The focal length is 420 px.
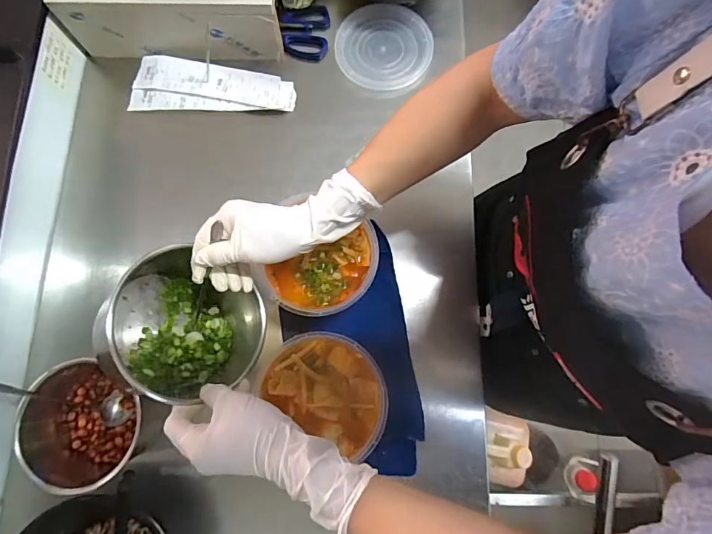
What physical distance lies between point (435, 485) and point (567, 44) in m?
0.502

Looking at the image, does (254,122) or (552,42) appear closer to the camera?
(552,42)

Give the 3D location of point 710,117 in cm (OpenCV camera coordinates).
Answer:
(17.1, -7.3, 20.4)

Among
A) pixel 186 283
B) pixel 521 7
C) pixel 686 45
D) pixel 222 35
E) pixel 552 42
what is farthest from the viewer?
pixel 521 7

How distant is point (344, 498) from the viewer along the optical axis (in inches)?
12.80

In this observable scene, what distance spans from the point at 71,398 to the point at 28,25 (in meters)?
0.574

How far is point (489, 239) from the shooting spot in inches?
25.23

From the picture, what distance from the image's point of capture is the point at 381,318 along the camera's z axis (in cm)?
58.0

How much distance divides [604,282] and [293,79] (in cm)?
54.6

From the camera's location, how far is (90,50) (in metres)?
0.616

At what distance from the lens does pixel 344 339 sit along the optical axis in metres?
0.477

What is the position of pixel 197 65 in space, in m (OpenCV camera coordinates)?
(-0.240, -0.305, 0.610)

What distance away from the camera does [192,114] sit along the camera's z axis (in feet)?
2.000

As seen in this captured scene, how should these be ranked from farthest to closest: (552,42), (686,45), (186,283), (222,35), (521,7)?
(521,7)
(222,35)
(186,283)
(552,42)
(686,45)

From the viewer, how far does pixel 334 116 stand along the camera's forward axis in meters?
0.625

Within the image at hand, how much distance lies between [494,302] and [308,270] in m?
0.228

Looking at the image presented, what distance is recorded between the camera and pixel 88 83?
0.648 metres

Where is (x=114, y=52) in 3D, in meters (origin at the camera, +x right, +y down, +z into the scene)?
(-0.376, -0.333, 0.621)

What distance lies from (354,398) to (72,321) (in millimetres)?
456

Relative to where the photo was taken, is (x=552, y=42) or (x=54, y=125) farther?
(x=54, y=125)

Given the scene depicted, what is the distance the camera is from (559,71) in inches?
11.02

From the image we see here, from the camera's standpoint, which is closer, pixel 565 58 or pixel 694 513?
pixel 694 513

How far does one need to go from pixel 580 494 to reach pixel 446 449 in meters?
0.636
